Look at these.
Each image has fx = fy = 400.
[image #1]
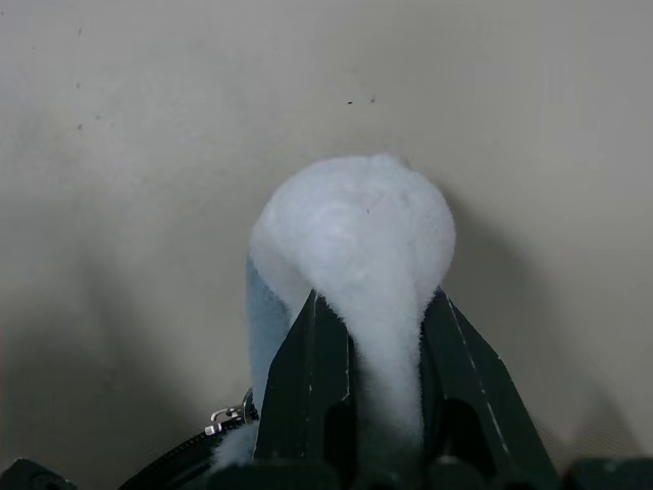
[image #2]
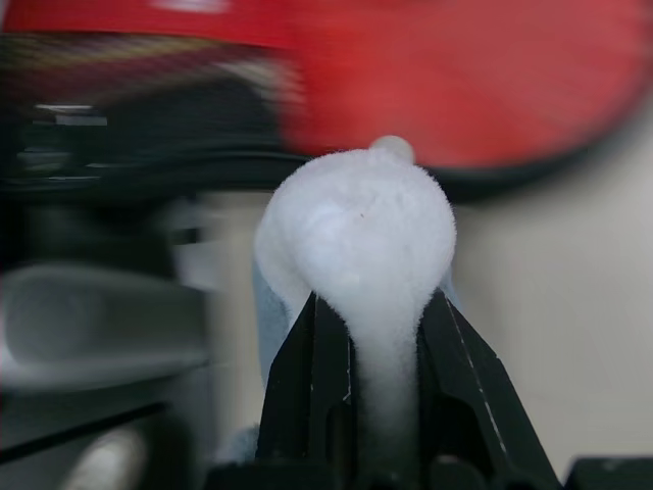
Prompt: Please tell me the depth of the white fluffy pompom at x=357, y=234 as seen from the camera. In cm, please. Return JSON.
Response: {"estimate_cm": 7.3}

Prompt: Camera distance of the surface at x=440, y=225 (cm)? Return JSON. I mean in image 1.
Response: {"estimate_cm": 8.0}

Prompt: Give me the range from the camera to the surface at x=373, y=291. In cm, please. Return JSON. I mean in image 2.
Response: {"estimate_cm": 7.0}

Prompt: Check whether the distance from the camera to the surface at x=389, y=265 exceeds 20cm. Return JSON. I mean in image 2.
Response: {"estimate": false}

